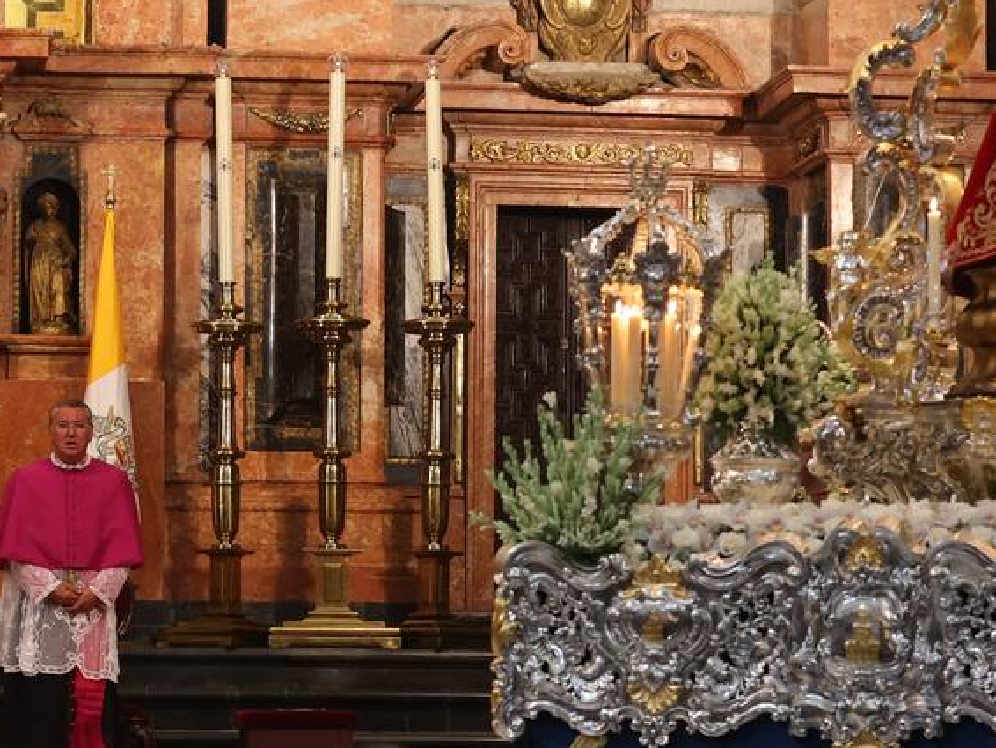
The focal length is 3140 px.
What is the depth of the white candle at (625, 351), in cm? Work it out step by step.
Edge pixels: (629, 286), (625, 416)
True span ≈ 34.3 cm
Span in the image = √((629 − 625)² + (416 − 286)²) = 130 px
Depth = focal length × true span / span in the image = 3140 × 34.3 / 130 = 828.5 cm
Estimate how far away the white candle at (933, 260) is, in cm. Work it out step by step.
Edge pixels: (936, 195), (935, 326)
True span ≈ 36.9 cm
Span in the image = √((936 − 935)² + (326 − 195)²) = 131 px
Depth = focal length × true span / span in the image = 3140 × 36.9 / 131 = 884.5 cm
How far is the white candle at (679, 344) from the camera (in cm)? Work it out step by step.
Edge pixels: (687, 284), (667, 421)
True span ≈ 36.3 cm
Span in the image = √((687 − 667)² + (421 − 284)²) = 138 px
Depth = focal length × true span / span in the image = 3140 × 36.3 / 138 = 826.0 cm
